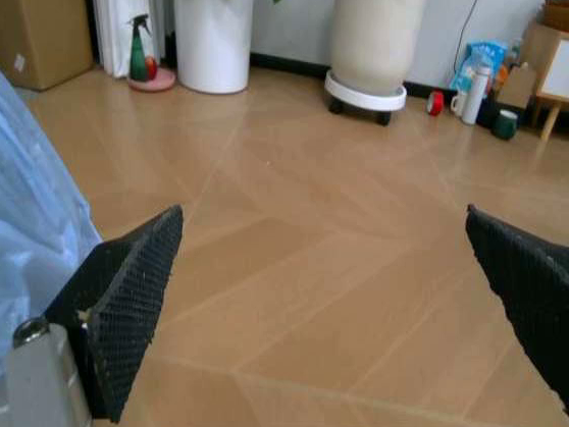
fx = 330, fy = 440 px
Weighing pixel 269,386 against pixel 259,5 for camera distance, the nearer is pixel 269,386.
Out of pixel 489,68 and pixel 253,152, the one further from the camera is pixel 489,68.
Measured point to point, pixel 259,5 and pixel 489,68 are 125 centimetres apart.
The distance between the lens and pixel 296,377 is 60 centimetres.
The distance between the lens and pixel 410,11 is 134 centimetres.
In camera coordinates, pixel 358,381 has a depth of 61 centimetres.
